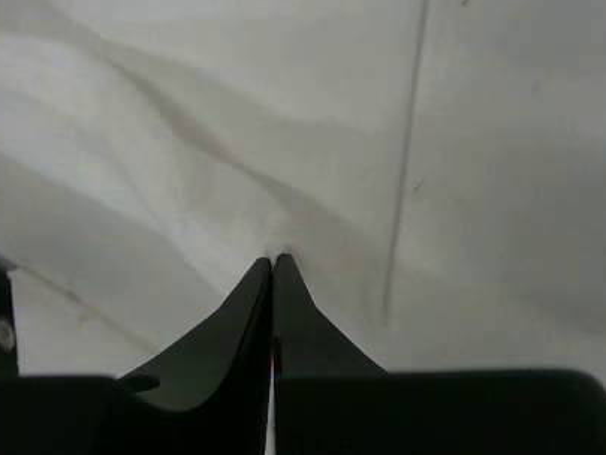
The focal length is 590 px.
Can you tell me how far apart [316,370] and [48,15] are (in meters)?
0.324

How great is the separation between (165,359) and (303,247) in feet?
0.483

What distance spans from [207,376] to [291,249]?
157mm

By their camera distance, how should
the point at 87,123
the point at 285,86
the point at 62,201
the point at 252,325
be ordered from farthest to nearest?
the point at 62,201 → the point at 87,123 → the point at 285,86 → the point at 252,325

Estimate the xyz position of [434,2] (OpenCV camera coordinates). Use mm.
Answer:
(41, -70, 178)

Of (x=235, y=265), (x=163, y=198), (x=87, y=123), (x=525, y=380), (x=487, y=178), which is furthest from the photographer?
(x=87, y=123)

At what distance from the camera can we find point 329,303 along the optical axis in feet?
0.747

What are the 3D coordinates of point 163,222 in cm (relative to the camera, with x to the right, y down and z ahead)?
(-6.8, -0.3, 28.6)

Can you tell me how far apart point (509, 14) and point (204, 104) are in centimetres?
13.7

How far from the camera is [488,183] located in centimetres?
17.8

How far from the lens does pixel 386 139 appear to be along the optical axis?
0.651ft

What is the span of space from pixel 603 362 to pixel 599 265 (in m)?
0.028

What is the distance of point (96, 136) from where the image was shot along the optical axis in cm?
32.4

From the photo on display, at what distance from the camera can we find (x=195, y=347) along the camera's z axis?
9.1 centimetres

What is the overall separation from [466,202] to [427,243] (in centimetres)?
2.0

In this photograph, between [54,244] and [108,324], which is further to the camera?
[54,244]

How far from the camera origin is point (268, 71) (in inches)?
8.95

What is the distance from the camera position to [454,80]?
0.179 m

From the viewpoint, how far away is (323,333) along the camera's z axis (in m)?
0.097

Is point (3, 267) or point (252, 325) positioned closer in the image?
point (252, 325)

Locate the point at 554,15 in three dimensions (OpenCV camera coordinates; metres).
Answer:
(0.068, -0.058, 0.157)

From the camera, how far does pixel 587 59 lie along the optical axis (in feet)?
0.504
